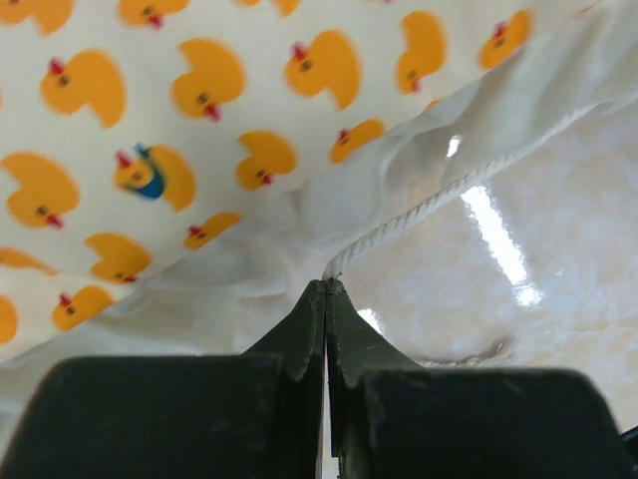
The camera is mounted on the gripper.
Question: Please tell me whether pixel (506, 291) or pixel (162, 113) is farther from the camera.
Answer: pixel (506, 291)

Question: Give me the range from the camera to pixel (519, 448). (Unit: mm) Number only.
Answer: 29

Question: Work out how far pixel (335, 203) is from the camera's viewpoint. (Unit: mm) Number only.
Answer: 199

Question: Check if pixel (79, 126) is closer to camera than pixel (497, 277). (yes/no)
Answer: Yes

